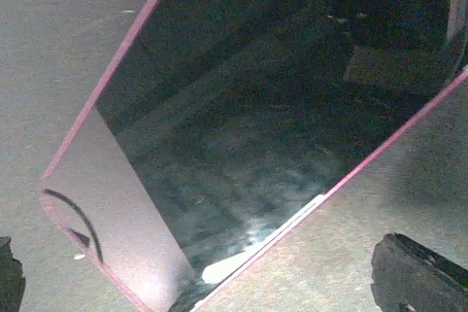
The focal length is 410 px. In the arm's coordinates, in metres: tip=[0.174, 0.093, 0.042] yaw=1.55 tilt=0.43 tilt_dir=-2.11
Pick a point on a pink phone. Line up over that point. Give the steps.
Pink phone: at (314, 13)
Spot straight below the gripper: (237, 199)
Error right in the image ≈ 0.020 m
Error up in the image ≈ 0.056 m
Image right, in the arm's axes = (cos(yaw), sin(yaw)) = (cos(1.55), sin(1.55)) = (0.021, 1.000)
Image up, in the arm's axes = (-sin(yaw), cos(yaw)) = (-1.000, 0.021)
Move = error right * image right + error up * image up = 0.020 * (0.021, 1.000) + 0.056 * (-1.000, 0.021) = (-0.056, 0.021) m
Goal = tip + move = (0.174, 0.093) + (-0.056, 0.021) = (0.118, 0.114) m
Distance to move = sqrt((-0.056)^2 + 0.021^2) = 0.060 m
Lined up already (within 0.02 m)? 0.060 >= 0.02, so no
